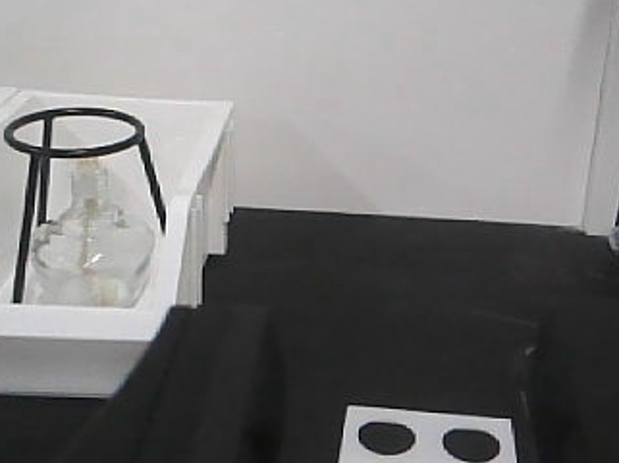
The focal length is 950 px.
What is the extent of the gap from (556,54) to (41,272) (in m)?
0.41

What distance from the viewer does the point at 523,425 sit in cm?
55.8

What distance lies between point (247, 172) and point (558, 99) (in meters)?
0.26

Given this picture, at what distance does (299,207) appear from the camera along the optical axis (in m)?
0.81

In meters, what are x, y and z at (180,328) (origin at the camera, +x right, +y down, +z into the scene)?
(-0.015, 0.011, 0.115)

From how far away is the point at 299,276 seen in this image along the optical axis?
704 mm

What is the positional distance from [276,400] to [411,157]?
67.7 centimetres

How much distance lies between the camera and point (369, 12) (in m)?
0.73

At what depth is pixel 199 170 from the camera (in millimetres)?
591

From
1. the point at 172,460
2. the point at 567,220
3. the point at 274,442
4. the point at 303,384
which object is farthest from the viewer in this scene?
the point at 567,220

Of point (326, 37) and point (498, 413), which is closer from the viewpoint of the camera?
point (498, 413)

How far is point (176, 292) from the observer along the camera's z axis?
0.53 m

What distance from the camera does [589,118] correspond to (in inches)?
29.64

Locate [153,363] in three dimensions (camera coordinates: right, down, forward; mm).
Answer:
(-16, 14, 108)

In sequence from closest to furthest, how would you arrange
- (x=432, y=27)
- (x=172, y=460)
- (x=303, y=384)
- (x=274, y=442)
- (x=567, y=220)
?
(x=172, y=460), (x=274, y=442), (x=303, y=384), (x=432, y=27), (x=567, y=220)

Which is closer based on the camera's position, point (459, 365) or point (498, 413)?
point (498, 413)

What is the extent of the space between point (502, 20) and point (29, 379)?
420 millimetres

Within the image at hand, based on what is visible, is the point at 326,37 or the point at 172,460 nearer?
the point at 172,460

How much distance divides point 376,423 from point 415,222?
0.41m

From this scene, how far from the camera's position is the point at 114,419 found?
9.7cm

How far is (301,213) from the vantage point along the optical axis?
0.80 metres

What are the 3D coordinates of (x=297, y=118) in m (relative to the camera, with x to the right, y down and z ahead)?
(-0.010, -0.091, 0.775)

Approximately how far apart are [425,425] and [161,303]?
18.9cm
